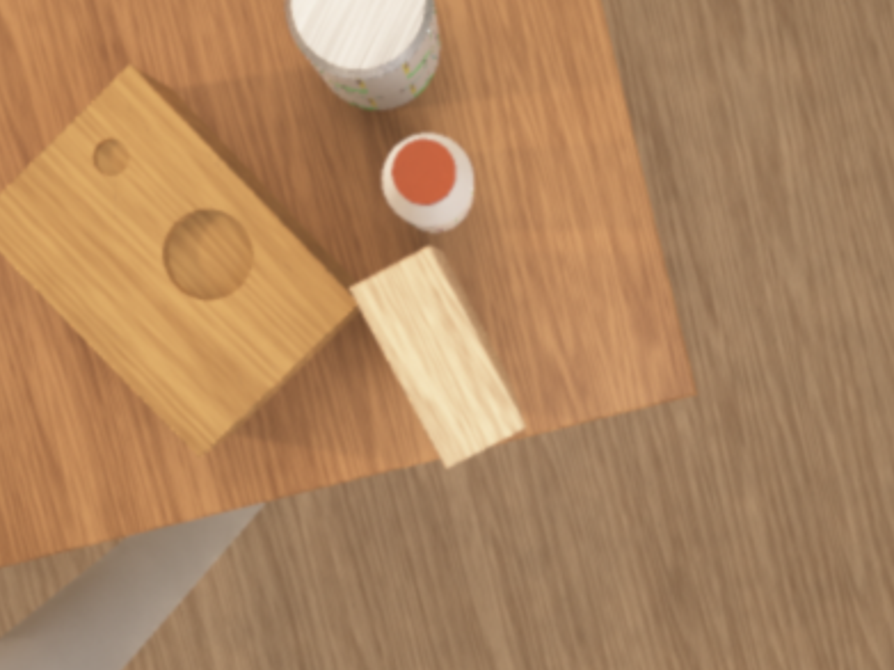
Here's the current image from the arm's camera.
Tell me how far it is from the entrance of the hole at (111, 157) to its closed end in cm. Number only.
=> 0.6
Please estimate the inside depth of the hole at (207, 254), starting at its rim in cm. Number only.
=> 1.2
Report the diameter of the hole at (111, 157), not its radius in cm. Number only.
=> 2.0
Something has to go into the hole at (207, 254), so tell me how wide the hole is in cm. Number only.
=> 4.9
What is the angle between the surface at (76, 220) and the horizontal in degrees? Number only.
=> 0
